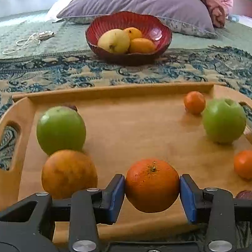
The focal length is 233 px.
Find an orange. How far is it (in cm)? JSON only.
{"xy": [152, 184], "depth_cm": 14.1}
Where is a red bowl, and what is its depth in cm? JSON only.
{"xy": [152, 23], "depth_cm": 60.1}
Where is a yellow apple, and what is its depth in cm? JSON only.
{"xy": [114, 40], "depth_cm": 49.4}
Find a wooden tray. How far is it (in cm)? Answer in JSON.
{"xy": [123, 119], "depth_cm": 32.4}
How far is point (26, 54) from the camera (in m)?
0.57
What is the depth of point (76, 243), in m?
0.06
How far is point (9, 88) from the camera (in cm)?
38.4
